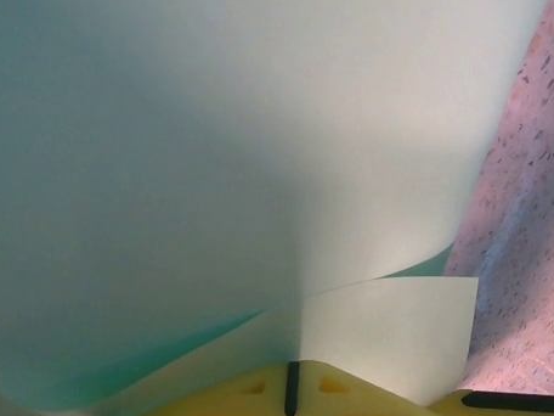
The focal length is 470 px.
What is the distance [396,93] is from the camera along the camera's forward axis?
77 millimetres

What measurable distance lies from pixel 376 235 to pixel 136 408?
5.1cm

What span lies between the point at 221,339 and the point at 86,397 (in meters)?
0.021

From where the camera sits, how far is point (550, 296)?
0.623 ft

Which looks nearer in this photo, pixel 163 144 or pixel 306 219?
pixel 163 144

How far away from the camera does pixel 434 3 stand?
0.073 metres

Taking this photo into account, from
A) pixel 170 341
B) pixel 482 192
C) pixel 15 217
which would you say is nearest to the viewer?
pixel 15 217

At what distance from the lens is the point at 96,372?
0.064m

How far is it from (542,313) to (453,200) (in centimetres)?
12.3

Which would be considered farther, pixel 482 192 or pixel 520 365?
pixel 520 365

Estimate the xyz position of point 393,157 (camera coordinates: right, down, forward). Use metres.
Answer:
(0.021, -0.009, 0.083)

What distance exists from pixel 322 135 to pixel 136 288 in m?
0.034

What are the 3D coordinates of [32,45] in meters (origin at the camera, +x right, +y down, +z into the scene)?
(-0.022, -0.015, 0.043)

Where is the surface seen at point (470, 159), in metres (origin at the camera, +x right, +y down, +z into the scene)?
(0.042, -0.010, 0.101)

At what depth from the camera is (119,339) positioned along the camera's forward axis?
6.4 cm

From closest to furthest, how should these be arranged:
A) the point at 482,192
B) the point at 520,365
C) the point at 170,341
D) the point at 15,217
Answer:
the point at 15,217 → the point at 170,341 → the point at 482,192 → the point at 520,365

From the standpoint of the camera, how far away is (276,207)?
0.234 ft

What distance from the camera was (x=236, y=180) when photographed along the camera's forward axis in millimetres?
64

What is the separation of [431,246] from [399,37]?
2.07 inches

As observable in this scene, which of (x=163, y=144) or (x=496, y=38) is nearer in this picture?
(x=163, y=144)

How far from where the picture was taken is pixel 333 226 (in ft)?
0.269

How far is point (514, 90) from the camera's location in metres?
0.099
